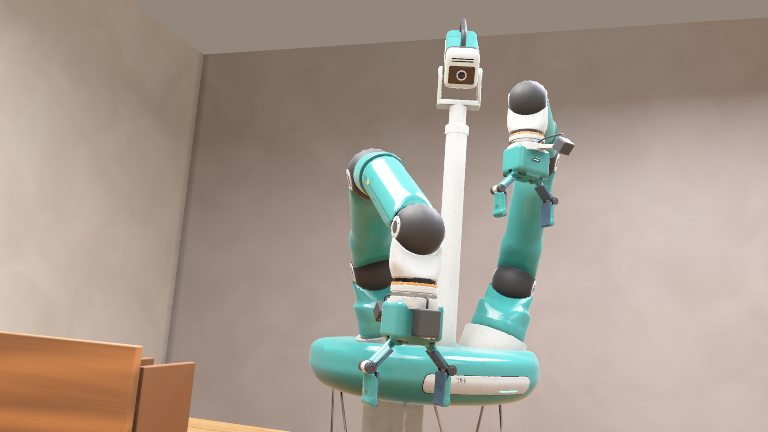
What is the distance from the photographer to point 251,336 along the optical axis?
11.870 ft

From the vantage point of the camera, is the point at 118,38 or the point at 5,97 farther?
the point at 118,38

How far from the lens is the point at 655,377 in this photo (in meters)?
2.951

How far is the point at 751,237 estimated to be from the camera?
293.1 cm

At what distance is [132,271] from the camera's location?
11.377ft

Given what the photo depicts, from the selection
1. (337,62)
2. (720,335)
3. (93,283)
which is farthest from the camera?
(337,62)

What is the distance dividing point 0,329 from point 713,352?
3.218 metres

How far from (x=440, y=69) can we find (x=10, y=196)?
84.79 inches

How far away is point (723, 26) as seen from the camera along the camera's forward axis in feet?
10.270

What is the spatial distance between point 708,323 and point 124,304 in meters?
3.006

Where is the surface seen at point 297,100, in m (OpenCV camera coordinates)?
(-0.531, -0.709, 3.796)

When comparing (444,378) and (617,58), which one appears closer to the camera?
(444,378)

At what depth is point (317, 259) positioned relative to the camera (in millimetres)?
3576

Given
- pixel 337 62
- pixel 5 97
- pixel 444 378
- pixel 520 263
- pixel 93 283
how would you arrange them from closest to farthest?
pixel 444 378 < pixel 520 263 < pixel 5 97 < pixel 93 283 < pixel 337 62

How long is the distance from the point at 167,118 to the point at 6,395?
3310 mm

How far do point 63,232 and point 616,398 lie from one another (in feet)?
9.167

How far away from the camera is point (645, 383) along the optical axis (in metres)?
2.960

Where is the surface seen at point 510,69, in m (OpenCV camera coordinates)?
(0.701, -0.811, 3.425)

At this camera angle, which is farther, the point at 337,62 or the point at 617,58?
the point at 337,62

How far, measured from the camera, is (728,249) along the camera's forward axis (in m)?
2.951

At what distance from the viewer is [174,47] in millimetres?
3776

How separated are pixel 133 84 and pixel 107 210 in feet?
2.379

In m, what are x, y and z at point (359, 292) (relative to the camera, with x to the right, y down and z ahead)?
(-0.054, 0.168, 1.356)
